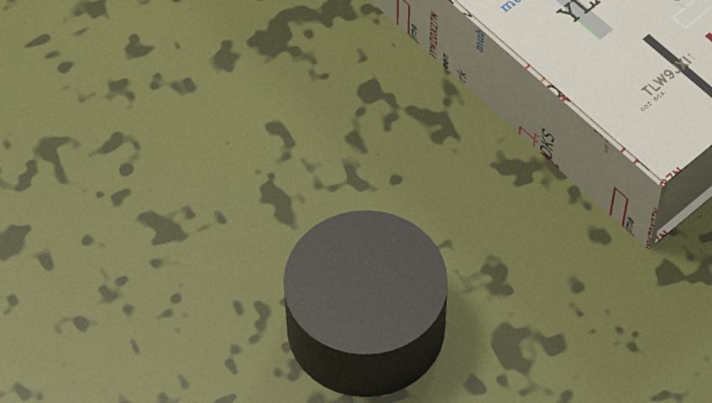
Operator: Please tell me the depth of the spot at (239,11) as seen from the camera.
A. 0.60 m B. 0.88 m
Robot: A
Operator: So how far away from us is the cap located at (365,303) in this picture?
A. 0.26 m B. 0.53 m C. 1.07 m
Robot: B
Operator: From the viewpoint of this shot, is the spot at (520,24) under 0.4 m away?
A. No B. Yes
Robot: A
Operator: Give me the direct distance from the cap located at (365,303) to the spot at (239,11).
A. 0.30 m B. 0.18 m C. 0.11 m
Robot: C
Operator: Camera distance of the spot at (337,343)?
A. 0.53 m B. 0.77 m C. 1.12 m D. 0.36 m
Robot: A
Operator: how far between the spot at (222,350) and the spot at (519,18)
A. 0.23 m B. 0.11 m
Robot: B
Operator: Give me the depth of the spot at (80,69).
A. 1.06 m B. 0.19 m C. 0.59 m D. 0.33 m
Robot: C
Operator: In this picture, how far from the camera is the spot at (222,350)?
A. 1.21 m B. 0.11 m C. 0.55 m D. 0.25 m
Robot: C
